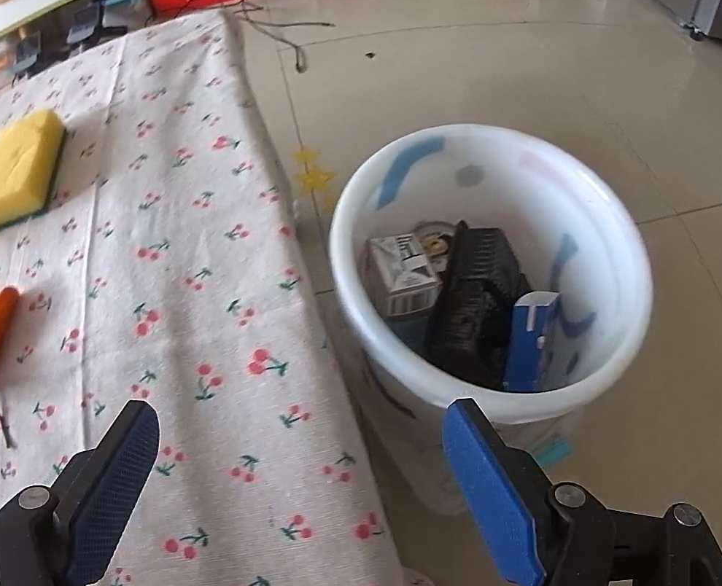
Prompt: How far do you reckon the point at 528,336 is from the point at 118,343 (centimetres)? Leave out the unit.
Response: 22.2

Prompt: How distant is the point at 274,525 from the point at 110,181 (centimetres)? Leave out the unit.
Response: 22.4

Prompt: What's the distance to the point at 110,181 from the camera position (centimetres)? Leave out the unit.
Response: 24.7

Prompt: Of the point at 321,57 and the point at 274,525, which is a longer way from the camera?
Response: point at 321,57

